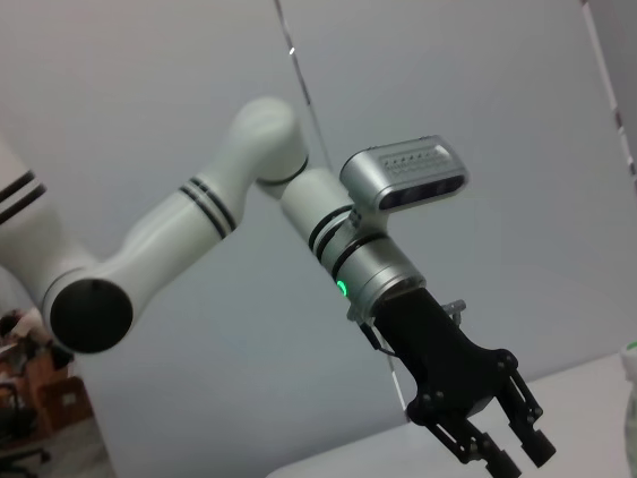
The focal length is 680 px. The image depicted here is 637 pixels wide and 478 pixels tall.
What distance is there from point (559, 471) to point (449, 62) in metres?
0.544

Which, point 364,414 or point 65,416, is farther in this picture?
point 65,416

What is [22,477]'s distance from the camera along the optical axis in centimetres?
418.5

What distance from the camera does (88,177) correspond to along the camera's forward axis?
0.908 m

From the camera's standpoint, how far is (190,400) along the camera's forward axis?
93.2cm

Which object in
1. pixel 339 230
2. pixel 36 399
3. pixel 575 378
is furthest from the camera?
pixel 36 399

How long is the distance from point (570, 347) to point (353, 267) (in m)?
0.554

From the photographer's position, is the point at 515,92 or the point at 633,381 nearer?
the point at 633,381

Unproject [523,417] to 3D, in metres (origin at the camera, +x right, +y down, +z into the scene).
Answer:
(0.152, 0.133, 0.509)

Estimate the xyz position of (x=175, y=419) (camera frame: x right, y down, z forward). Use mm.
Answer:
(-193, 245, 932)

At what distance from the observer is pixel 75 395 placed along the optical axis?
5.249 meters

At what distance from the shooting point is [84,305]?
50.7 centimetres

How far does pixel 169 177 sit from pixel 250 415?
1.120ft

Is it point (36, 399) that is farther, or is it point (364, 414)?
point (36, 399)

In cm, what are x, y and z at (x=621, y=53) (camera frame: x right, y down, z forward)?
(39.8, -24.3, 90.7)

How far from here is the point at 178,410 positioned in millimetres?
931

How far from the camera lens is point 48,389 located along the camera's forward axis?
518.1 centimetres

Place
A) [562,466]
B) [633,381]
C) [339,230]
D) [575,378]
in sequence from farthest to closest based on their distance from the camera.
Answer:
[575,378]
[562,466]
[339,230]
[633,381]

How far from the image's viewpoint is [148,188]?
0.916 metres

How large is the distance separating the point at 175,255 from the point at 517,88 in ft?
1.976

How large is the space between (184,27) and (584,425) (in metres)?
0.698

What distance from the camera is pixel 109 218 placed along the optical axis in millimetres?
911

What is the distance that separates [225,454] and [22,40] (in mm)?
607
